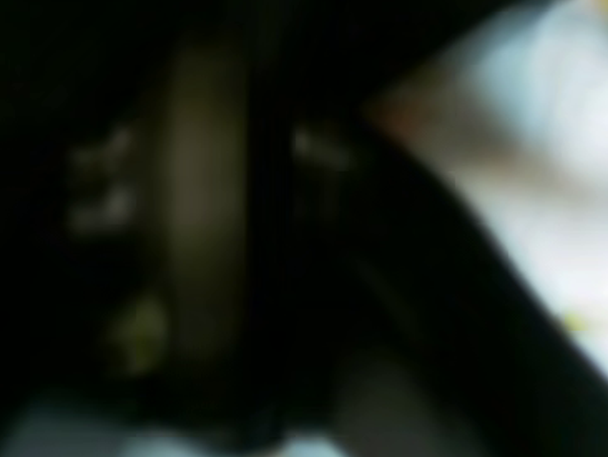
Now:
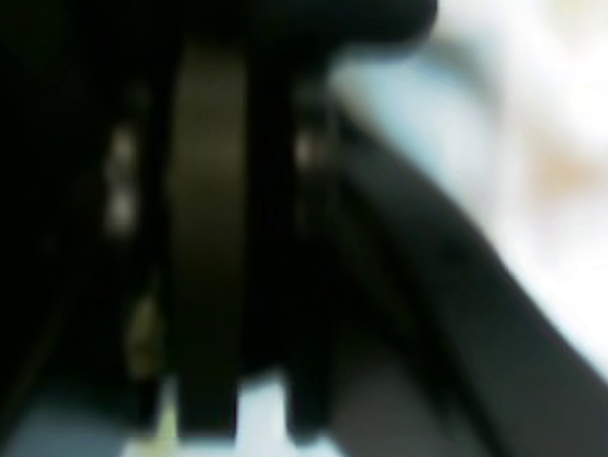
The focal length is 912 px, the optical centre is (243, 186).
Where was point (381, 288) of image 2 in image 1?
on the gripper
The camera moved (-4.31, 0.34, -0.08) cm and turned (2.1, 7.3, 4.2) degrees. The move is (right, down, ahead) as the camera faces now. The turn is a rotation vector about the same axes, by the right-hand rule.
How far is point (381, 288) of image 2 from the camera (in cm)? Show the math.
Same point in image 1: it moves with the camera, so can't triangulate
Depth by eye ≈ 8.0 cm
